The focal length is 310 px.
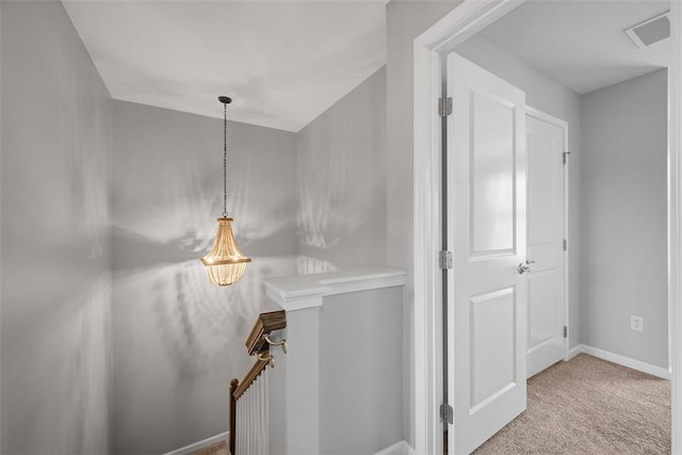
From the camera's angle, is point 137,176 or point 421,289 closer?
point 421,289

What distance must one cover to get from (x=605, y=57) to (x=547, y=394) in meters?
2.47

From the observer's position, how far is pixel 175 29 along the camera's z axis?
198 centimetres

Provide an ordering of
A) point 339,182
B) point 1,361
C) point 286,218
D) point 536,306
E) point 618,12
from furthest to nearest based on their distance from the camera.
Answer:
point 286,218, point 339,182, point 536,306, point 618,12, point 1,361

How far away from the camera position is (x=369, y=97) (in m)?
2.54

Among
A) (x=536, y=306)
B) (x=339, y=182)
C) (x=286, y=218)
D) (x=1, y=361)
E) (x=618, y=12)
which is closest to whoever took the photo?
(x=1, y=361)

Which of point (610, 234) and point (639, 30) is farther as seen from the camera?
point (610, 234)

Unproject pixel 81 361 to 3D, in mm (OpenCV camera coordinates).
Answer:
(-1768, 915, 2080)

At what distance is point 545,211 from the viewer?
2.50 metres

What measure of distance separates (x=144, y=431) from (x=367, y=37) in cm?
415

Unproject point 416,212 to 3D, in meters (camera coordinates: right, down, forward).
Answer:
(0.37, -0.07, 1.50)

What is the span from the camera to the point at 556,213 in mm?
2613

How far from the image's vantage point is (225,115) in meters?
3.33

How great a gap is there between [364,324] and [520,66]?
2.26 metres

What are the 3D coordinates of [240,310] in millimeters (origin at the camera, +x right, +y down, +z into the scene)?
(-1206, 995, 3656)

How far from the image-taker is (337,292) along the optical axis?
1.43m

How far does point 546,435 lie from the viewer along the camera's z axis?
1.73 m

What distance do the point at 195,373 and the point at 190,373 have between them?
0.18ft

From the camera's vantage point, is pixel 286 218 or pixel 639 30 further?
pixel 286 218

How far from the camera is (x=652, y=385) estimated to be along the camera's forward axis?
87.4 inches

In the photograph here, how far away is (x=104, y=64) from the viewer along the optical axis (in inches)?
94.5

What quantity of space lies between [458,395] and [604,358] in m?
2.09

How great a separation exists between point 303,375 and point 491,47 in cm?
238
